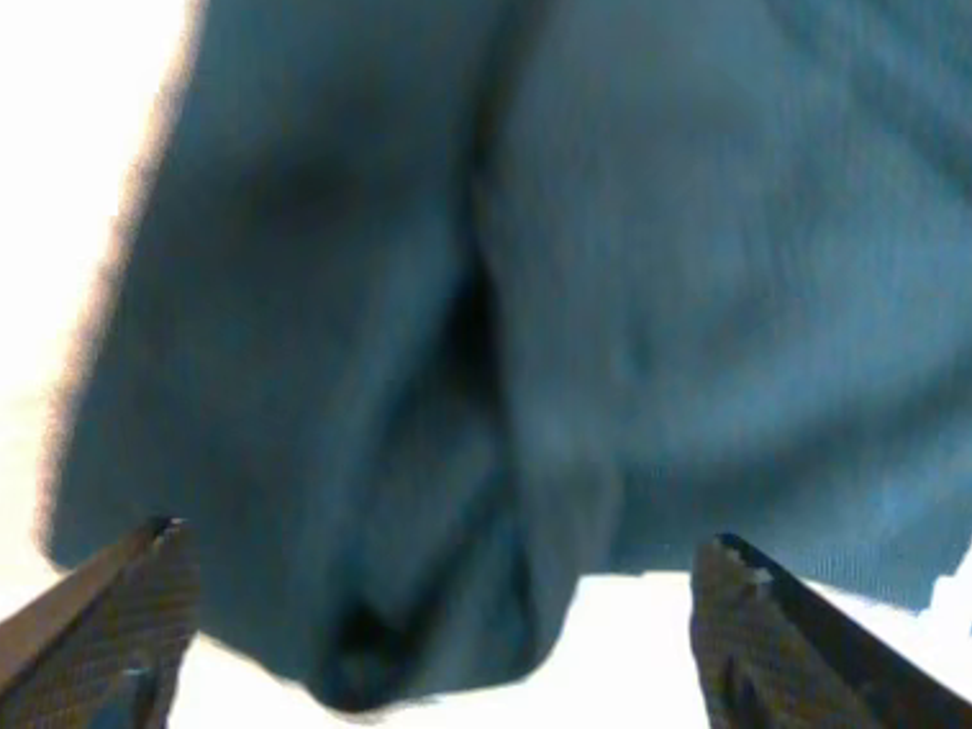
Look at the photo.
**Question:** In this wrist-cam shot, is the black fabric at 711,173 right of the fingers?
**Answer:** Yes

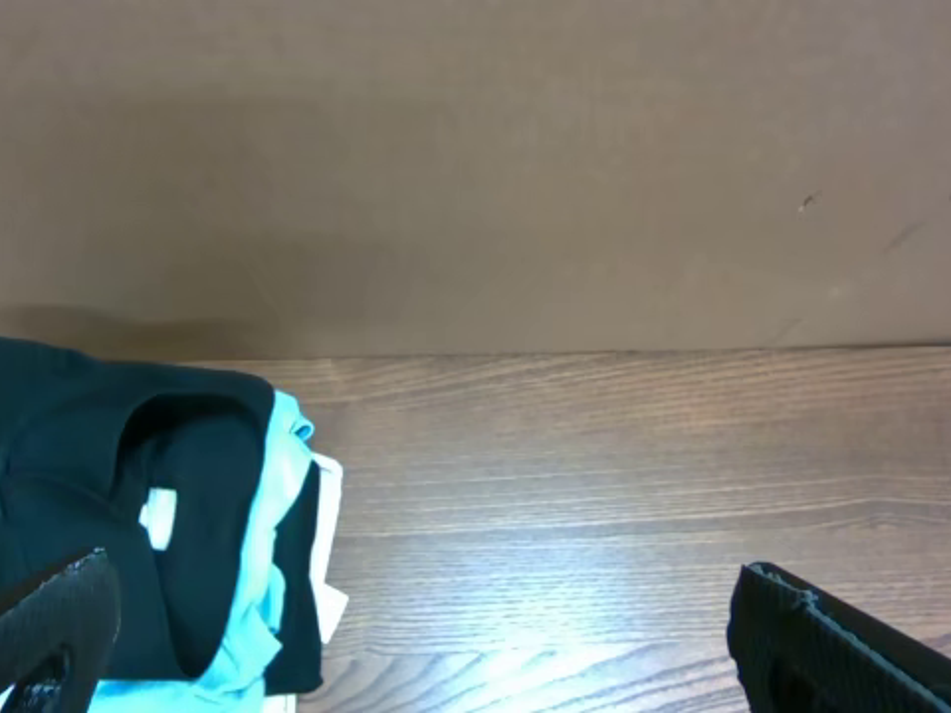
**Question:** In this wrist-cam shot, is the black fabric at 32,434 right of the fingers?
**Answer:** No

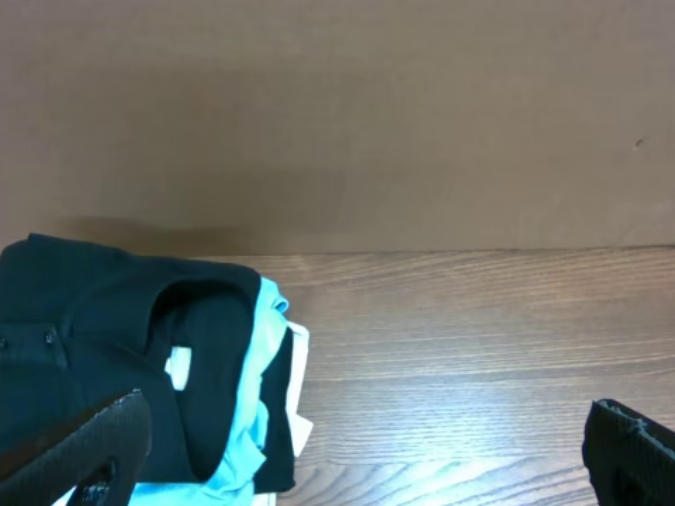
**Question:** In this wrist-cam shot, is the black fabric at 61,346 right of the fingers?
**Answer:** No

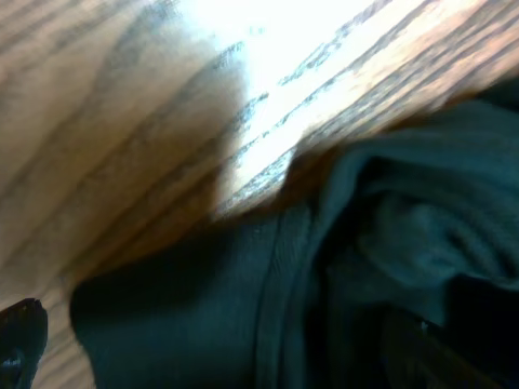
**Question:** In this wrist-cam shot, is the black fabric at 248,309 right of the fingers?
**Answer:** Yes

